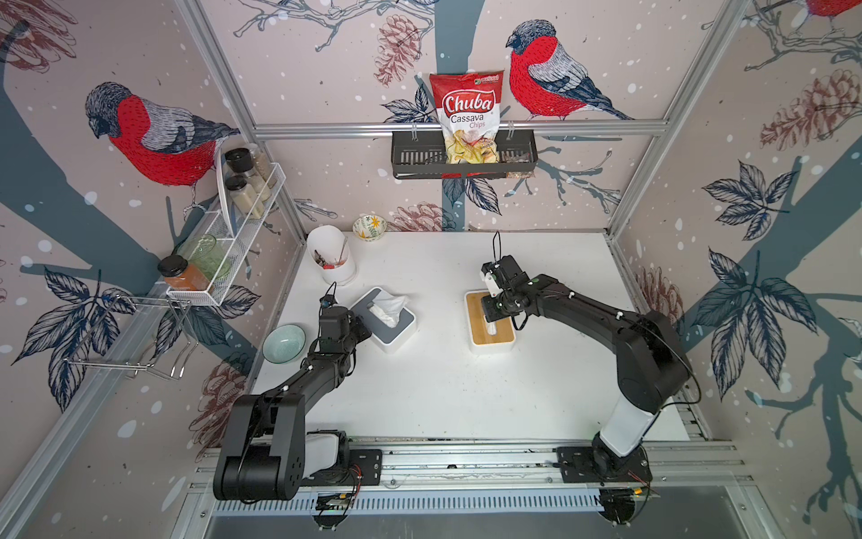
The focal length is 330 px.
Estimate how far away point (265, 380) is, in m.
0.887
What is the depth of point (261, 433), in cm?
46.8
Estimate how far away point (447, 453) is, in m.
0.776
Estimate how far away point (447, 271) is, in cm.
110.9
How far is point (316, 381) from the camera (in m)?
0.564
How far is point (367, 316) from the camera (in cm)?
94.4
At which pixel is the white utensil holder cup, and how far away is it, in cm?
(328, 245), 100.9 cm
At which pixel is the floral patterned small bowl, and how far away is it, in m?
(367, 227), 1.227 m
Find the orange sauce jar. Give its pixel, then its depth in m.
(182, 276), 0.605 m
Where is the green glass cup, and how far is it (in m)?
(206, 256), 0.663 m
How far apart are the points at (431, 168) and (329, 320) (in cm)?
49.2
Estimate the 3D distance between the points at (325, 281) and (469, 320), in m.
0.492
